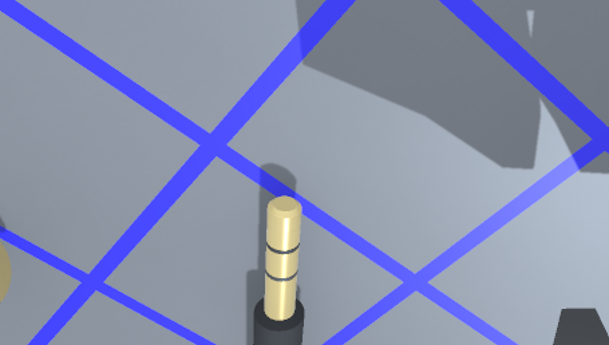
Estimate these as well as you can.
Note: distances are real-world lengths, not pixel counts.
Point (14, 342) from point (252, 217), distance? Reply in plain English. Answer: From point (14, 342) to point (252, 217) it is 7.7 centimetres.
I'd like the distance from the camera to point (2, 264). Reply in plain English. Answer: The depth of point (2, 264) is 15.4 centimetres.
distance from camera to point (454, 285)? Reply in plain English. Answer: In this image, the depth of point (454, 285) is roughly 14.8 centimetres.
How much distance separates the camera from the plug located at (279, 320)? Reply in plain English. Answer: Along the camera's viewing axis, the plug located at (279, 320) is 15.0 centimetres out.
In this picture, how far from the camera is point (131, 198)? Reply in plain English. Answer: Point (131, 198) appears at a camera distance of 14.8 centimetres.
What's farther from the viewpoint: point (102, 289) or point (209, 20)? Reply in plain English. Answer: In this photo, of point (102, 289) and point (209, 20), the more distant one is point (102, 289).
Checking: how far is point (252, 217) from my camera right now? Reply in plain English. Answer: From where the picture was taken, point (252, 217) is about 14.6 centimetres away.
